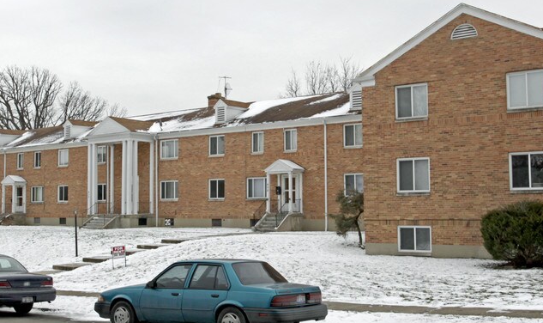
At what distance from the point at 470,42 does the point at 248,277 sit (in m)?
15.8

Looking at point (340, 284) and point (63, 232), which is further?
point (63, 232)

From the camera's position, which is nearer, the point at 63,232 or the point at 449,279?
the point at 449,279

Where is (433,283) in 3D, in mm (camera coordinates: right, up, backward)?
(4056, -3059, -19987)

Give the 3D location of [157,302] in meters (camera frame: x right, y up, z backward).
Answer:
(-2.01, -2.48, -13.89)

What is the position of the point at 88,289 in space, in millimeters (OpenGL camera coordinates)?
(-5333, -3715, -22912)

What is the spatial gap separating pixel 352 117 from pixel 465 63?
1174 cm

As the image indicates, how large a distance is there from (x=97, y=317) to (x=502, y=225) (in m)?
11.4

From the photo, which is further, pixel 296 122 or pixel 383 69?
pixel 296 122

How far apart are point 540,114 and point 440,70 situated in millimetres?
3608

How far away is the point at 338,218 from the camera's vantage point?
30391mm

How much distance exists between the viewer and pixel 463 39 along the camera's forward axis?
26380mm

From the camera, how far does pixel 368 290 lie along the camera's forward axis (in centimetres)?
1922

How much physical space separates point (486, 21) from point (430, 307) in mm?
12672

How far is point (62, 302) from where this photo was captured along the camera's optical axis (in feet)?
65.5

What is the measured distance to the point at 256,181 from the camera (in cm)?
4147

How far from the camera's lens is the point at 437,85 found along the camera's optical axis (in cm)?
2680

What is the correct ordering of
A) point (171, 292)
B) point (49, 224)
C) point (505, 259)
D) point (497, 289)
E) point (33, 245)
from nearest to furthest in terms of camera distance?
point (171, 292) < point (497, 289) < point (505, 259) < point (33, 245) < point (49, 224)

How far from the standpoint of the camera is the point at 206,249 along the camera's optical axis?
2854cm

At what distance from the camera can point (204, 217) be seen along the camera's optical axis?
4343cm

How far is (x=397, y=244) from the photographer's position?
27105 mm

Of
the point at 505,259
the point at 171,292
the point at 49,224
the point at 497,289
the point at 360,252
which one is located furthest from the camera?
the point at 49,224

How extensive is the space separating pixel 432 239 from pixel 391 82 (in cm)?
561
